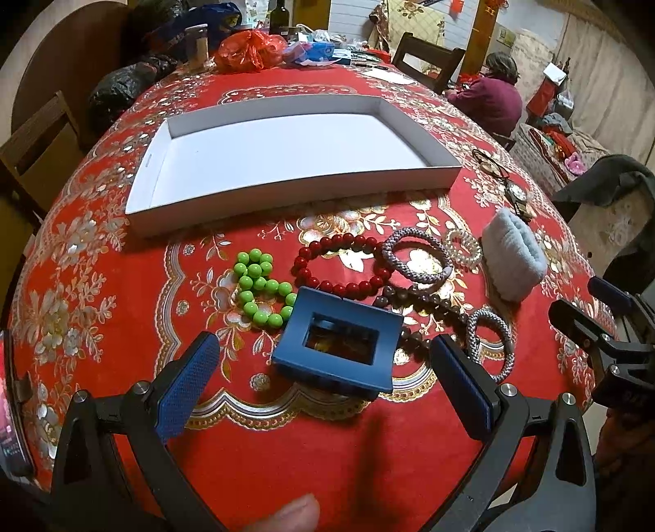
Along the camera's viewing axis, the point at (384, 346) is 134 mm out.
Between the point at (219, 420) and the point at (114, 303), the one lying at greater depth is the point at (114, 303).
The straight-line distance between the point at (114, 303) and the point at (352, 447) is 205 mm.
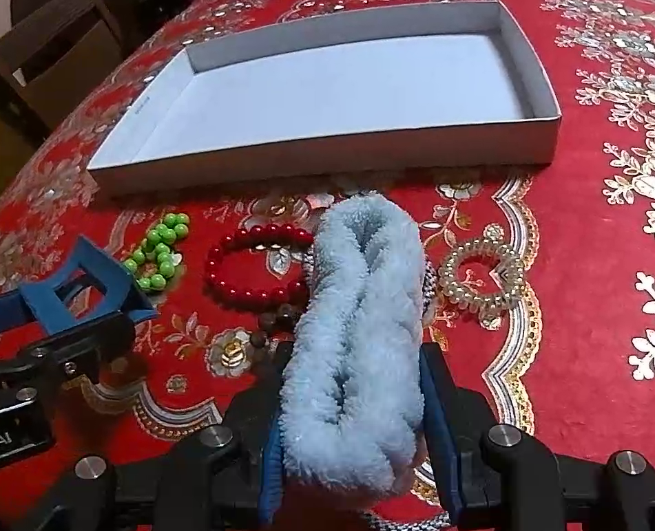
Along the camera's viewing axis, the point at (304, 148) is 246 mm out.
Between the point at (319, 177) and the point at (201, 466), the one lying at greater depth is the point at (319, 177).
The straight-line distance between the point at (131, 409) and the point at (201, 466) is 157 mm.
